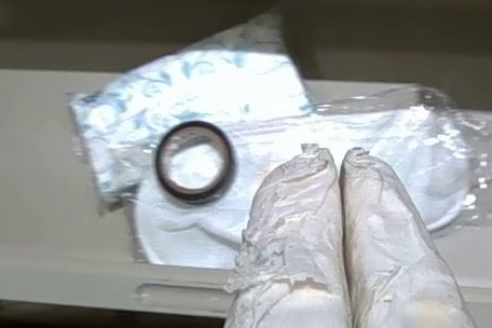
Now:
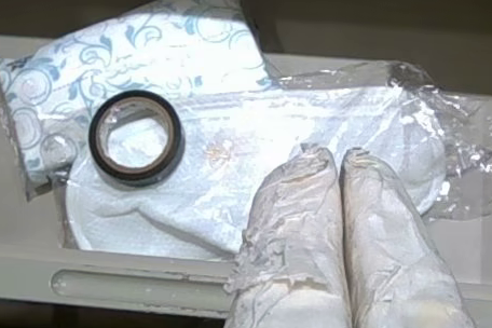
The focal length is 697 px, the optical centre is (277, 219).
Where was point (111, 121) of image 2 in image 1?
[173, 147]
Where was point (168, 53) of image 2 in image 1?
[220, 85]
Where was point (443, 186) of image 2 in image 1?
[468, 197]
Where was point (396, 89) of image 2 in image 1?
[423, 112]
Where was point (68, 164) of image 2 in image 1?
[135, 186]
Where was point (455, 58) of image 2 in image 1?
[478, 79]
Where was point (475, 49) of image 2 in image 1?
out of view
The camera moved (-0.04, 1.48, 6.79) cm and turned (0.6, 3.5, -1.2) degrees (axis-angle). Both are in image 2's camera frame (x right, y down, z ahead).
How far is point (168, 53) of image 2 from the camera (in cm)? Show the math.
In image 1: (220, 85)
Lens distortion: small
Without the rotation = (220, 85) rotated by (-0.6, -3.5, 1.2) degrees = (180, 90)
Shift in y = 90 - 53 = 37 px
Pixels from centre = 90 - 219 = -129 px
Depth = (focal length * move down - pixels from centre * move ahead) / shift = (697 * 1.48 - (-129) * 6.79) / 37 = (1031.56 - (-875.91)) / 37 = 1907.47 / 37 = 51.6 cm
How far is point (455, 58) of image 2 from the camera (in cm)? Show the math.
In image 1: (478, 79)
Lens distortion: small
Without the rotation = (478, 79) rotated by (-0.6, -3.5, 1.2) degrees = (435, 92)
Shift in y = 92 - 58 = 34 px
Pixels from centre = 92 - 219 = -127 px
Depth = (focal length * move down - pixels from centre * move ahead) / shift = (697 * 1.48 - (-127) * 6.79) / 34 = (1031.56 - (-862.33)) / 34 = 1893.89 / 34 = 55.7 cm
